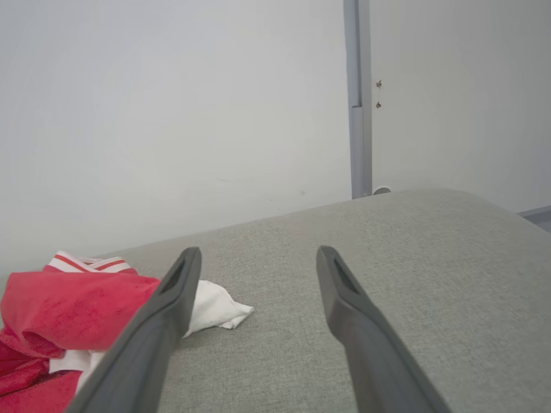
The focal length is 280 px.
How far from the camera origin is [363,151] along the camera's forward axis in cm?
63.5

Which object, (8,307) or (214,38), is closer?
(8,307)

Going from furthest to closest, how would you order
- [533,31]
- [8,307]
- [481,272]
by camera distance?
[533,31] > [481,272] > [8,307]

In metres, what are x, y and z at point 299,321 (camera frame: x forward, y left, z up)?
(0.235, -0.019, -0.094)

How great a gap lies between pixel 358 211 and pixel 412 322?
185mm

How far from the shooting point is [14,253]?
19.93 inches

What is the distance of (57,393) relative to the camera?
0.170 metres

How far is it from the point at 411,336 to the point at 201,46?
46.3cm

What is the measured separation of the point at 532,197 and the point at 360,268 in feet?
2.498

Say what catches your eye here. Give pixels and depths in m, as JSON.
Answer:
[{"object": "grey vertical post", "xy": [357, 97], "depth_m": 0.583}, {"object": "garment", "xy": [58, 322], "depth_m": 0.158}]

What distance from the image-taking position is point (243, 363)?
20.9 centimetres

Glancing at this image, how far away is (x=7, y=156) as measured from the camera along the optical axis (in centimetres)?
43.5

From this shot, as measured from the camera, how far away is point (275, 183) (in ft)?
1.824

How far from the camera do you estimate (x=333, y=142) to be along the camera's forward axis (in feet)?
1.786

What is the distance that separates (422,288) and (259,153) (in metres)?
0.355

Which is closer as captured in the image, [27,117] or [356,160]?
[27,117]

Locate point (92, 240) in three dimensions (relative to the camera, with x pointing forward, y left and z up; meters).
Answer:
(0.528, 0.358, -0.066)

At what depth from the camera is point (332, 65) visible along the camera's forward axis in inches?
19.07
